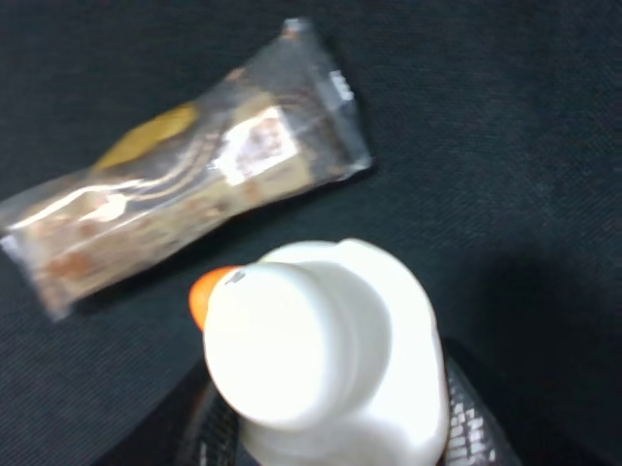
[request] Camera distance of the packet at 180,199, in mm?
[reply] I'd estimate 201 millimeters.
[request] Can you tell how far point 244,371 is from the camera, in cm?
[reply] 8.6 centimeters from the camera.
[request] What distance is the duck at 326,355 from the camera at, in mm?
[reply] It's 84 millimeters away.
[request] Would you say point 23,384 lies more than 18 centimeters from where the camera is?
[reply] yes
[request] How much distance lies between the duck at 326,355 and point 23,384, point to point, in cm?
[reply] I'd say 20.6 centimeters.
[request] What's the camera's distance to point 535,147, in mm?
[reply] Maybe 219 millimeters.
